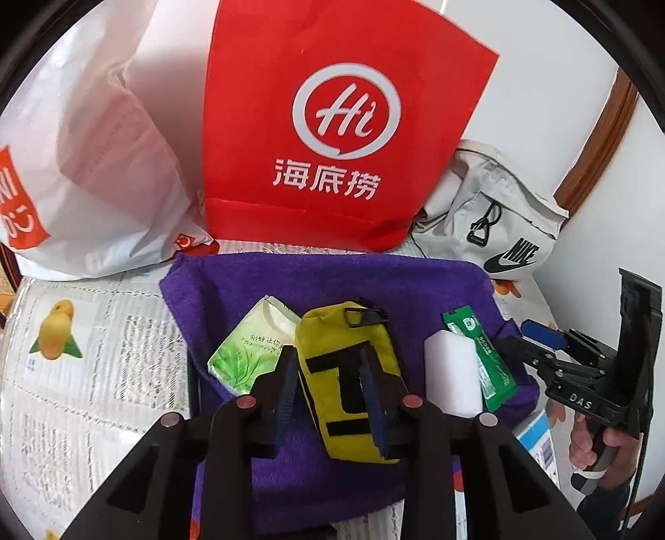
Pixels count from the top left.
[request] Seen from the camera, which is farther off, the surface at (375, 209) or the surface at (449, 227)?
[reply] The surface at (449, 227)
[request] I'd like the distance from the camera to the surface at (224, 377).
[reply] 0.152 m
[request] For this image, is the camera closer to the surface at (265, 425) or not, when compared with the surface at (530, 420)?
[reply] Yep
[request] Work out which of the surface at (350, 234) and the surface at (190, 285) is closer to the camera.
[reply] The surface at (190, 285)
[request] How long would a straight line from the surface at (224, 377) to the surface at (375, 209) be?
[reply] 0.205 m
